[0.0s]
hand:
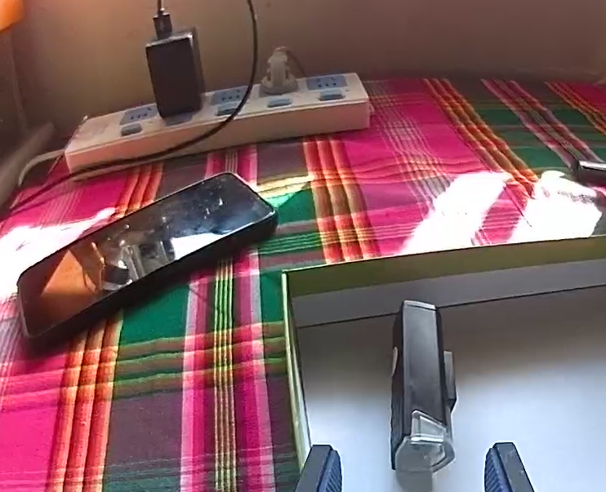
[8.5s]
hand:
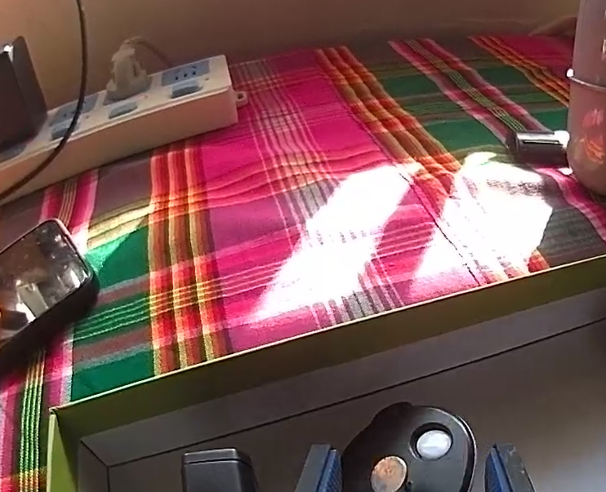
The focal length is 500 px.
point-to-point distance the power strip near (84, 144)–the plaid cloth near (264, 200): 13.6 cm
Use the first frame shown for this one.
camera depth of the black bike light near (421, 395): 16.7 cm
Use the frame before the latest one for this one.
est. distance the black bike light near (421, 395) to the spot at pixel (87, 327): 18.1 cm
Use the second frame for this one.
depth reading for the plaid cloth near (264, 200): 24.2 cm
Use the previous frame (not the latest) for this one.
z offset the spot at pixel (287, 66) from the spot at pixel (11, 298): 13.4 cm
